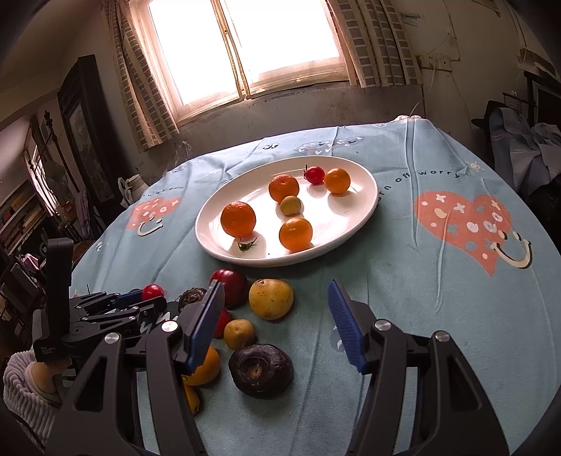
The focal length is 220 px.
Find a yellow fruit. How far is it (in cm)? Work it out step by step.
Pixel: (271, 296)
Opposite edges: (248, 299), (293, 299)
Size in pixels = 293 - 248 = 45 px
Physical size ≈ 3.8 cm
Distance from the camera = focal length · physical size / size in pixels = 220 · 3.8 / 45 = 18.6 cm
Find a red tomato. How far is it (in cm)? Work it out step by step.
Pixel: (234, 282)
Opposite edges: (222, 268), (241, 303)
Size in pixels = √((241 - 222)² + (303 - 268)²) = 40 px
Physical size ≈ 3.8 cm
Distance from the camera = focal length · physical size / size in pixels = 220 · 3.8 / 40 = 20.9 cm
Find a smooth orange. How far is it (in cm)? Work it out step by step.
Pixel: (238, 219)
Opposite edges: (220, 219), (256, 219)
Size in pixels = 256 - 220 = 36 px
Physical size ≈ 4.5 cm
Distance from the camera = focal length · physical size / size in pixels = 220 · 4.5 / 36 = 27.5 cm
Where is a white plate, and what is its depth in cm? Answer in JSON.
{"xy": [336, 217], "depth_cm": 26.5}
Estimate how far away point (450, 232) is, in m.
0.18
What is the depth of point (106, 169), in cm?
120.7
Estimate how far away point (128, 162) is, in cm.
138.9
